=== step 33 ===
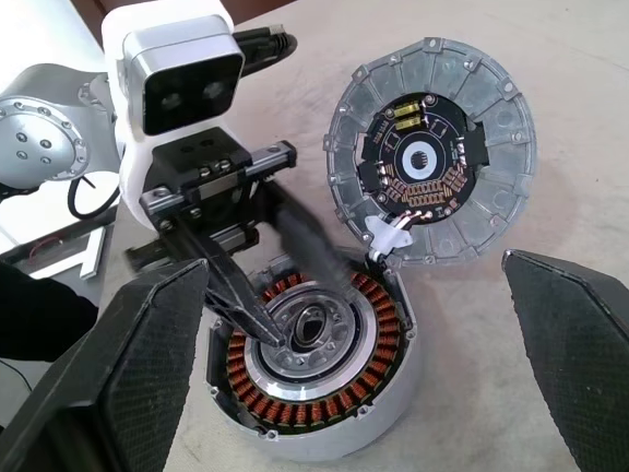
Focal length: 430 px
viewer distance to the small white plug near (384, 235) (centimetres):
18
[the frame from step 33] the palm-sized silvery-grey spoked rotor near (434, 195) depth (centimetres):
17
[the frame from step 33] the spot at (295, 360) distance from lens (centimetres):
18
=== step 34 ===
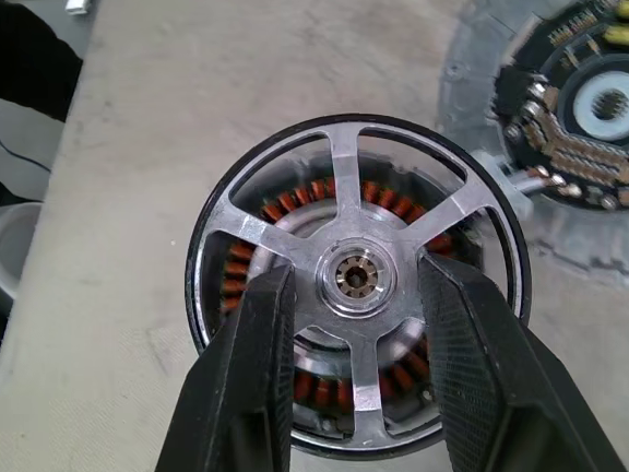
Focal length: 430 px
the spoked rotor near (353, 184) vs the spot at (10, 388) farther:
spot at (10, 388)
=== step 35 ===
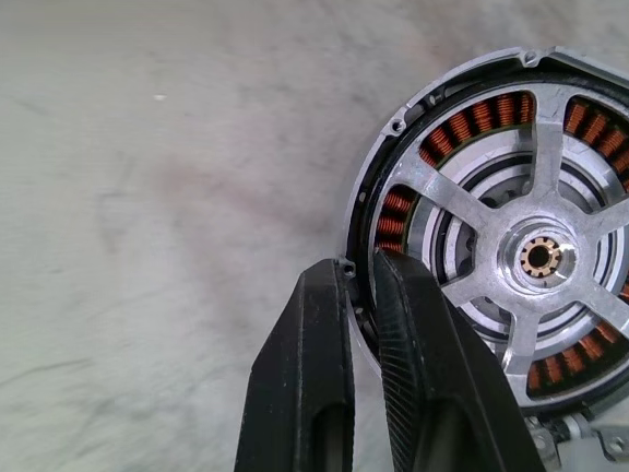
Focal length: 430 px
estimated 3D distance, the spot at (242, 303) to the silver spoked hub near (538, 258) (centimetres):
9
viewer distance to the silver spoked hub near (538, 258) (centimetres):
11
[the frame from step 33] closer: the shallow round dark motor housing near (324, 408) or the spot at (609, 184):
shallow round dark motor housing near (324, 408)
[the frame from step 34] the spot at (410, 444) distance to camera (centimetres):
10
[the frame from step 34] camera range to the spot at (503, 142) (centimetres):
13
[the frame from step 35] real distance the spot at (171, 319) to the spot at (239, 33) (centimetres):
10
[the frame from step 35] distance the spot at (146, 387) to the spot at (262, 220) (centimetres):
6
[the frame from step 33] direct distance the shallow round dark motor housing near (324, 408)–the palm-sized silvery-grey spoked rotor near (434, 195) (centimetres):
9
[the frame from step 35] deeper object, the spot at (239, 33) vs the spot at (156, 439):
spot at (239, 33)
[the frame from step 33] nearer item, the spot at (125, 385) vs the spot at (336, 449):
spot at (125, 385)
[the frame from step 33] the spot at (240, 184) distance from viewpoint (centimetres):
20
